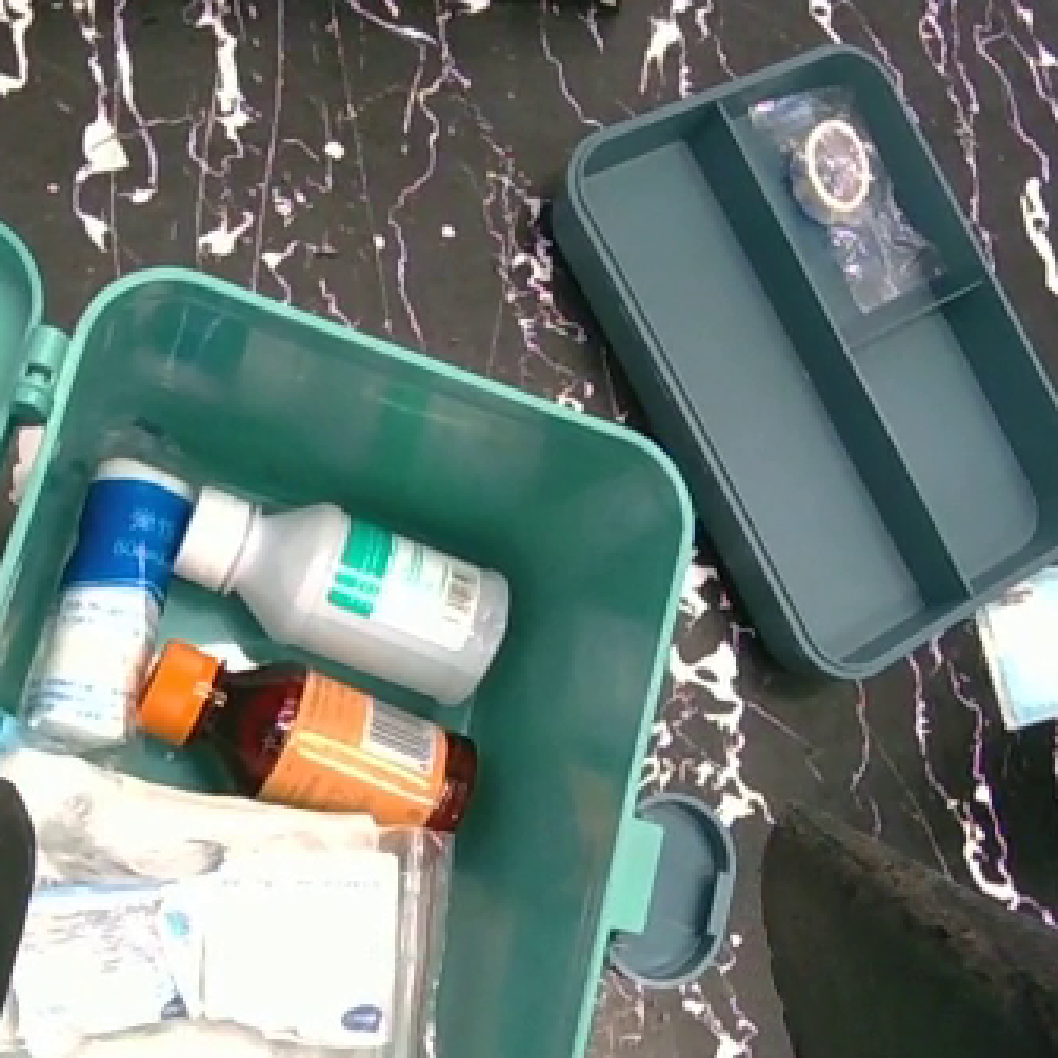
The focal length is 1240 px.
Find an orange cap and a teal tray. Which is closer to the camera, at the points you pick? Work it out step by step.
Orange cap: pixel (184, 674), depth ≈ 35.8 cm
Teal tray: pixel (885, 465), depth ≈ 46.5 cm
Comparison: 35.8 < 46.5
Answer: orange cap
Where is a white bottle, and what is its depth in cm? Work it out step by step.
Location: (374, 601)
Edges: (188, 528), (498, 647)
Apparent span = √((498 − 188)² + (647 − 528)²) = 332 px
Physical span ≈ 9.9 cm
Distance from the camera = focal length × physical span / apparent span = 1240 × 9.9 / 332 = 37.0 cm
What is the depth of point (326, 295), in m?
0.427
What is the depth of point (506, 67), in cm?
46.0
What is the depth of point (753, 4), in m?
0.497
